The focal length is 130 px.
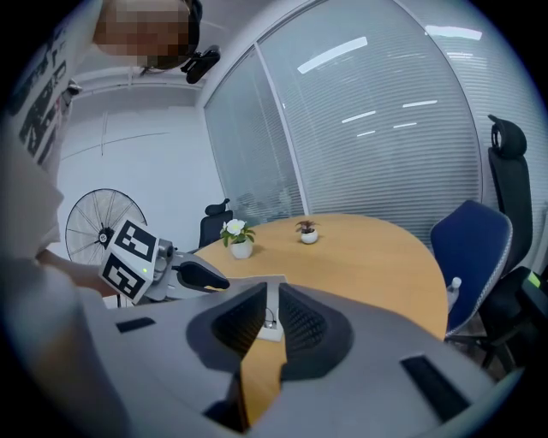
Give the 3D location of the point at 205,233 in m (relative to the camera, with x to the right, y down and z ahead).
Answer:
(-0.790, 0.168, 1.313)

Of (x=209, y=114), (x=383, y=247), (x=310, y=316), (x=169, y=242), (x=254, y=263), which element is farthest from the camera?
(x=209, y=114)

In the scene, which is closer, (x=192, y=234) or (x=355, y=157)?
(x=355, y=157)

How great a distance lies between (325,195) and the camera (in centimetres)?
80.1

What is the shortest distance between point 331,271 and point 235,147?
135.7 cm

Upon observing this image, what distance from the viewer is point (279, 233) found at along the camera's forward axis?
2.196 feet

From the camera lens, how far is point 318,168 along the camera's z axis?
2.529 ft

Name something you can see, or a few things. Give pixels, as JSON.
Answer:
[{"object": "floor fan", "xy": [94, 227]}]

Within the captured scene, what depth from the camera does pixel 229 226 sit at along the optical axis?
437 millimetres

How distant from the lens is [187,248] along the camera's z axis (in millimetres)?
1346

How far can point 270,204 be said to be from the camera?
114.6 centimetres

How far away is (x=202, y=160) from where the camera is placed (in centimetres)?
145.3

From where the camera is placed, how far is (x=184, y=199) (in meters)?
1.337

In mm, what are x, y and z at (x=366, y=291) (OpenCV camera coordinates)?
(176, 142, 202)

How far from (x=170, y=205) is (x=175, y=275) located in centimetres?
153.5

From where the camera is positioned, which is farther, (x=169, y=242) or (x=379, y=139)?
(x=379, y=139)

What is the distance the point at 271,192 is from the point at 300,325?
1055 mm

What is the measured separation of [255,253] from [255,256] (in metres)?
0.023
